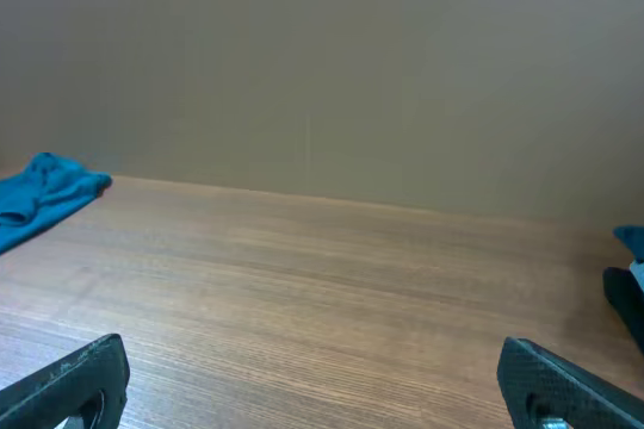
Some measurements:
Q: Is the black cloth at pixel column 626, row 298 leftwards compared to the claw? True or false?
A: false
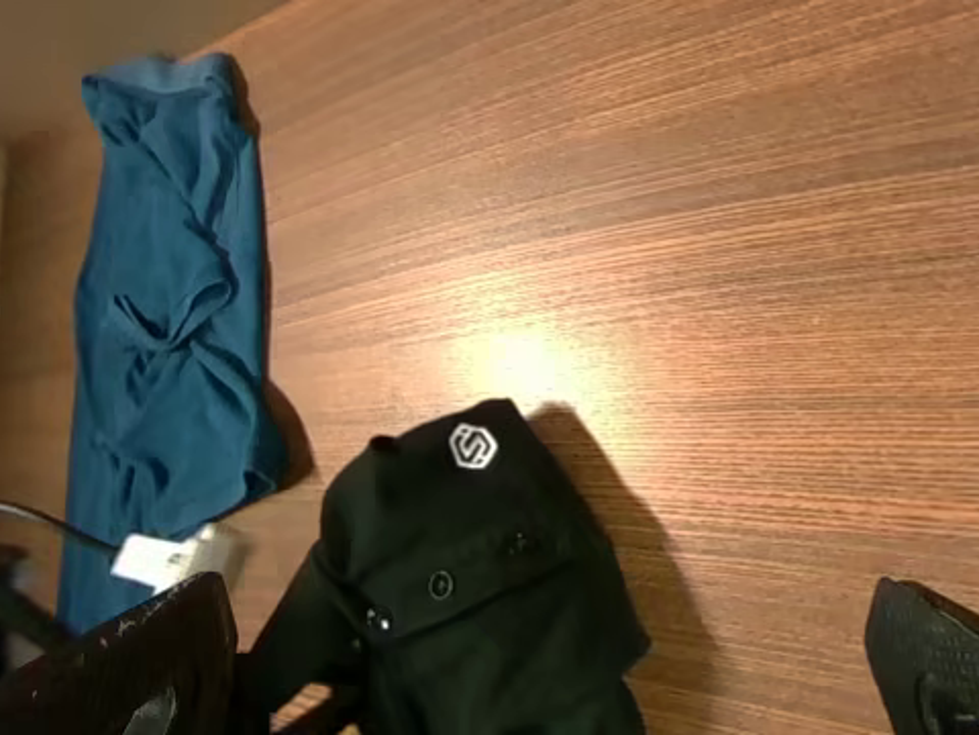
Q: Is the black garment at pixel column 455, row 611 leftwards compared to the claw? True or false?
A: true
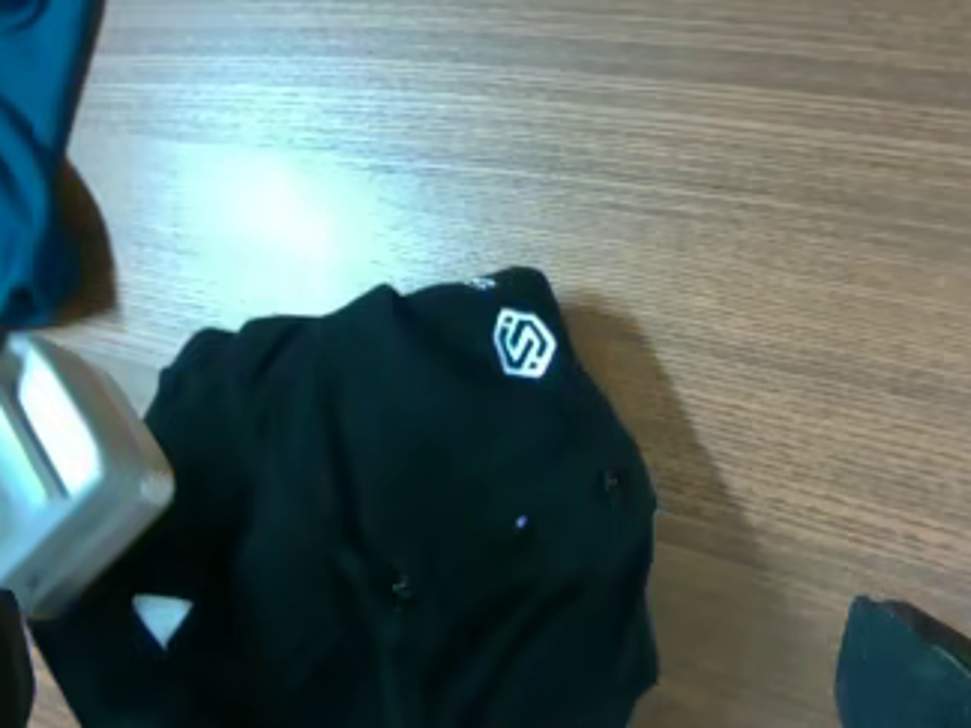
Q: Is the black garment at pixel column 400, row 537 leftwards compared to the claw? True or false?
A: true
